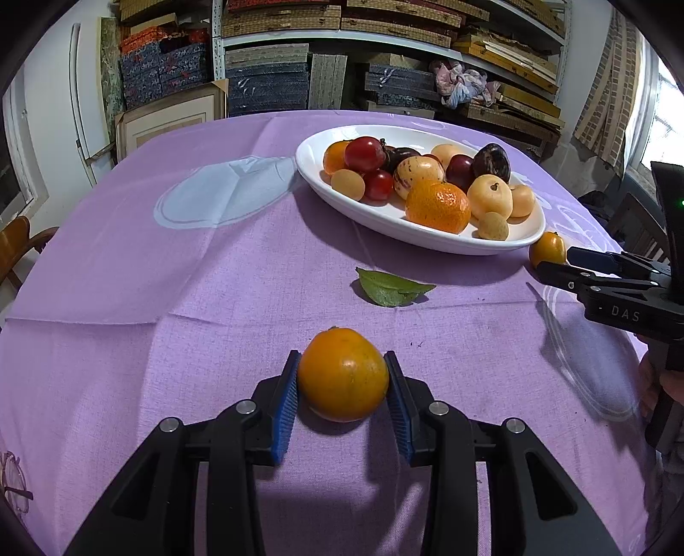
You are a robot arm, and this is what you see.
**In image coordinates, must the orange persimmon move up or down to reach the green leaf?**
up

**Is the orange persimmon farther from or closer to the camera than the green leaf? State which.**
closer

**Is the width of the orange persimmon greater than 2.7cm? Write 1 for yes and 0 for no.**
1

